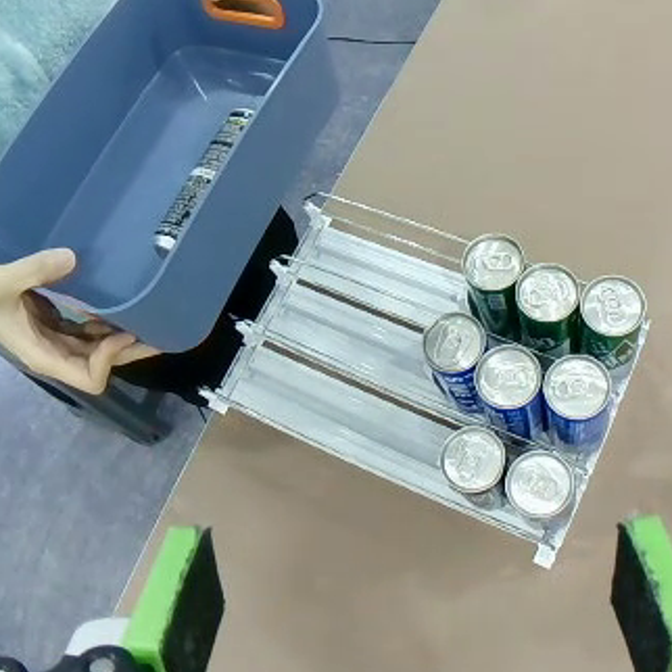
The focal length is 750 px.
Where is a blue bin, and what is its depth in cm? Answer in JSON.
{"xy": [97, 165], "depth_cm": 59.3}
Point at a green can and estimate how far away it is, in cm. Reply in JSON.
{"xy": [612, 297], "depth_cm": 57.9}
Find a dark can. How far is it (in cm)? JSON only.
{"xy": [453, 339], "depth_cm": 59.3}
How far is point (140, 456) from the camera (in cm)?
173.6
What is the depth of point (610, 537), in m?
0.64
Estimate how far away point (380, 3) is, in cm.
223.0
